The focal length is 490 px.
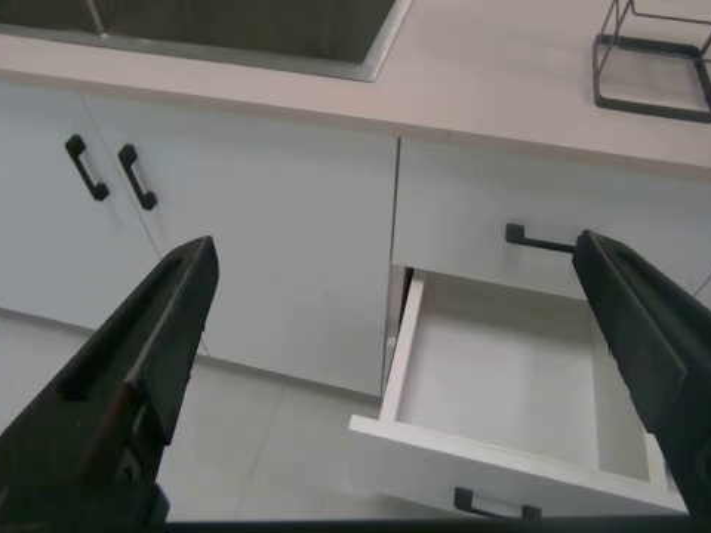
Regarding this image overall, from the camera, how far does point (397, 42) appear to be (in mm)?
612

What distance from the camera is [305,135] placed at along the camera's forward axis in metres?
0.555

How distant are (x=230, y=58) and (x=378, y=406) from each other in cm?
82.2

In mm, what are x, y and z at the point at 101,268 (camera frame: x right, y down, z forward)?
(-466, 3, 907)

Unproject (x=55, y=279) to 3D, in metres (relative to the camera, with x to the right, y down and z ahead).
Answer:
(-0.596, 0.025, 0.984)

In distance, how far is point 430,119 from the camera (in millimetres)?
502

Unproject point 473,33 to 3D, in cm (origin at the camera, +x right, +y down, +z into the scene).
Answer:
(15.2, -30.4, 64.1)

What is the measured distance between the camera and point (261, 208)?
2.209 ft

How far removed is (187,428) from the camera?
1.109 m

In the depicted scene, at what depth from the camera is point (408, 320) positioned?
2.249 ft

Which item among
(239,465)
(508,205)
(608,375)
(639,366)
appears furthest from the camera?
(239,465)

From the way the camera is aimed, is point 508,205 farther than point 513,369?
No

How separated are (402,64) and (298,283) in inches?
14.57

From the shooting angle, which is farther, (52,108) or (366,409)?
(366,409)

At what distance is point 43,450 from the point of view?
0.070 m

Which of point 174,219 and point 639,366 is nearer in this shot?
point 639,366

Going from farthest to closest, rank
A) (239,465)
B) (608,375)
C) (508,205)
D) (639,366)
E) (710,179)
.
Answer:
(239,465), (608,375), (508,205), (710,179), (639,366)

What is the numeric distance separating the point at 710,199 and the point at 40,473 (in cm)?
59.3

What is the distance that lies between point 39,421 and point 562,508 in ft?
2.035

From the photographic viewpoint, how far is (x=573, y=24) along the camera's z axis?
0.650 metres

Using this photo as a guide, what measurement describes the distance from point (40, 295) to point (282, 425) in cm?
59.1

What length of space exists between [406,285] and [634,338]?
2.190 ft

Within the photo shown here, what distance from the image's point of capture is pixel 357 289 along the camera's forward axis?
2.518ft
